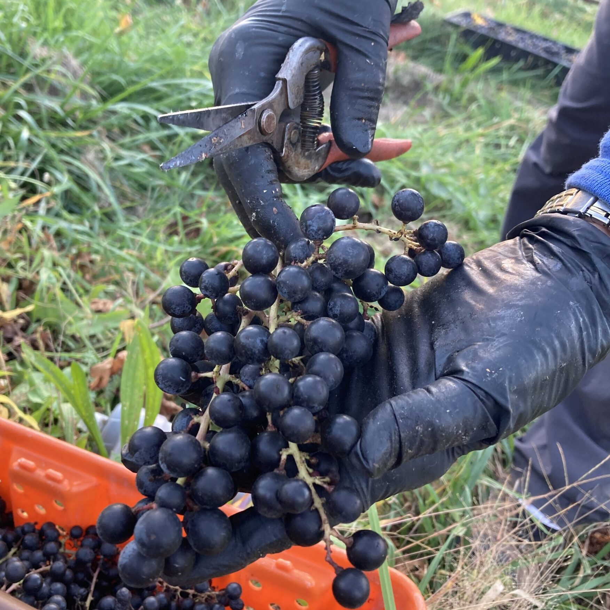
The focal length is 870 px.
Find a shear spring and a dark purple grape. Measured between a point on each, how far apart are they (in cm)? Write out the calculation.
Shear spring: pixel (311, 110), depth ≈ 42.7 cm
Dark purple grape: pixel (158, 533), depth ≈ 31.9 cm
Gap across the image ≈ 18.8 cm
Depth gap = 42.7 - 31.9 = 10.8 cm
Straight-line distance = sqrt(gap across the image^2 + depth gap^2) = sqrt(18.8^2 + 10.8^2) = 21.7 cm
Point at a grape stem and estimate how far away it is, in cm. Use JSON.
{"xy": [315, 496], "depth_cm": 33.2}
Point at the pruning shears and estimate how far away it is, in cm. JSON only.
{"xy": [284, 116], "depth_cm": 41.4}
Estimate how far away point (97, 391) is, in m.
0.57
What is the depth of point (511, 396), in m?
0.35
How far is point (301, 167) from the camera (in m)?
0.43
